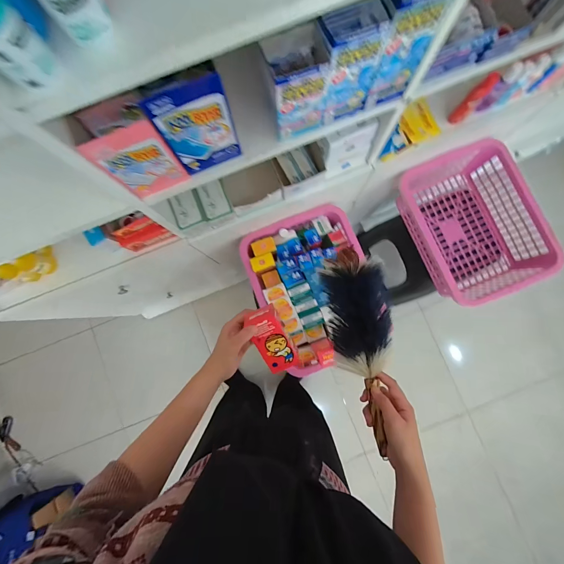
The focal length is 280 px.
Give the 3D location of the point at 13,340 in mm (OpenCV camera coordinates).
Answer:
(-1334, 290, 1399)

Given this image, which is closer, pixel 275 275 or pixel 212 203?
pixel 212 203

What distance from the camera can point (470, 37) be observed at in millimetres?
427

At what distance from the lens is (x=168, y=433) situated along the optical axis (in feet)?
1.265

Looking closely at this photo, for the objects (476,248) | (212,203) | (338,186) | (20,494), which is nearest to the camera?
(212,203)

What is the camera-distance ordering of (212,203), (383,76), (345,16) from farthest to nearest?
(212,203) → (383,76) → (345,16)

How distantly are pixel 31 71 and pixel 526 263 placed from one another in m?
1.089

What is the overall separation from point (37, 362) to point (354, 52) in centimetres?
181.5

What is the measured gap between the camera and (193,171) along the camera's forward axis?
1.516ft

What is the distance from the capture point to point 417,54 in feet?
1.285

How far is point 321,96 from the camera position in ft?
1.306

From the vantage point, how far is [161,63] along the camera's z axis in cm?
28.4

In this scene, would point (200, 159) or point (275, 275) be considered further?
point (275, 275)

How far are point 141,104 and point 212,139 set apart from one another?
0.368 feet

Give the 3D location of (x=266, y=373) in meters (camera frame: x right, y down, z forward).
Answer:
(-0.068, 0.414, 1.274)

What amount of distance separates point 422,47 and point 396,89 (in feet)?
0.237

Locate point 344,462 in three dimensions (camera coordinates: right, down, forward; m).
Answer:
(0.234, 0.675, 1.052)

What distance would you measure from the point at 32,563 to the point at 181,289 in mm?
953

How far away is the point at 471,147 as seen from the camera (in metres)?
0.809

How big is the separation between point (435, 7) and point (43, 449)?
1985 mm

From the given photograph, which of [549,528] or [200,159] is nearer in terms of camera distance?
[200,159]

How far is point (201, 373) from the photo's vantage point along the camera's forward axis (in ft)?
1.427

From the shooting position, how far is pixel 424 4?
0.321m
